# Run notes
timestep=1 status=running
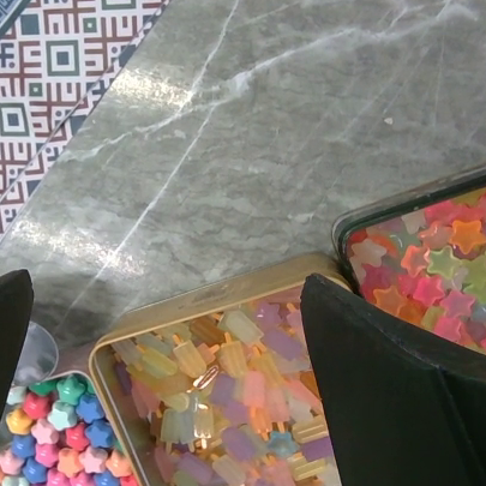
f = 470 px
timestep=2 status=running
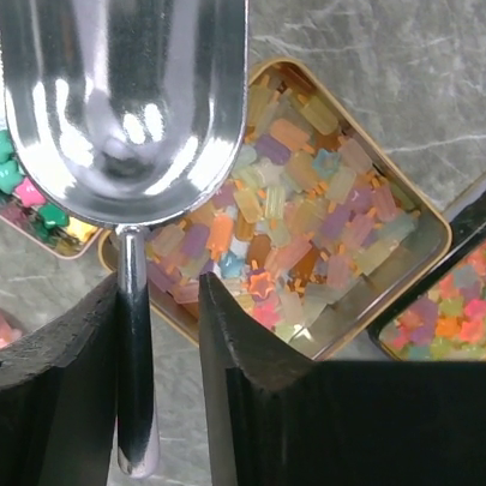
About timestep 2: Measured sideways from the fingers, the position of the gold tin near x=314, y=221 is 10.5 cm to the right.
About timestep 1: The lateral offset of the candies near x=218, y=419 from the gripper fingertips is 3.5 cm to the right.
